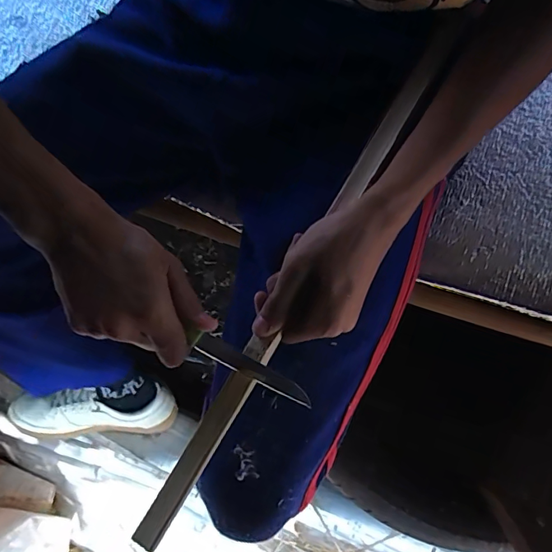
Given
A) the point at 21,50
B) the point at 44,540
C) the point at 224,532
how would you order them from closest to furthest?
the point at 224,532
the point at 21,50
the point at 44,540

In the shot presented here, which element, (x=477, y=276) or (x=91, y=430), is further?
(x=91, y=430)

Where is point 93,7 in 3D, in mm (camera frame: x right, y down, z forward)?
(-246, -363, 628)

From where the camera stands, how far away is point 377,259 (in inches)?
12.43

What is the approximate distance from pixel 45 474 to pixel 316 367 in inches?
30.47

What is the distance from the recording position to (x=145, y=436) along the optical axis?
81.8 centimetres

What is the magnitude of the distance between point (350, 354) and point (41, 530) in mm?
754

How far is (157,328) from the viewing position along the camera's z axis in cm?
29.7

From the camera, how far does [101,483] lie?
0.872 metres

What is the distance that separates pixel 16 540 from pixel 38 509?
0.096m

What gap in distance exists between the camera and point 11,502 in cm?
82.0

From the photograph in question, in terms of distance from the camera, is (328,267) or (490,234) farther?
(490,234)

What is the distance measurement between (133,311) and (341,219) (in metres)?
0.151

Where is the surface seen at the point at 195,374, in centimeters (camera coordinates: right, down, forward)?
(-17.1, 21.0, 94.7)

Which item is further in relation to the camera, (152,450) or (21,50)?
(152,450)

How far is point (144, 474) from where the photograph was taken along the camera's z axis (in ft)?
2.827

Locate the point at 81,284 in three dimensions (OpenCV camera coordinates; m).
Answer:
(-0.132, 0.006, 0.309)

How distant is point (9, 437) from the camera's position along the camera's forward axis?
85.9cm

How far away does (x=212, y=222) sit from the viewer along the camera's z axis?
20.67 inches

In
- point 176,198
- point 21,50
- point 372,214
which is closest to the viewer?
point 372,214

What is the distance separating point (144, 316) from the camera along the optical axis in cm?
29.5

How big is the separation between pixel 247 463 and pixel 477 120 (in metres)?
0.301

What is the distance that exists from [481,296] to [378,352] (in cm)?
15.1
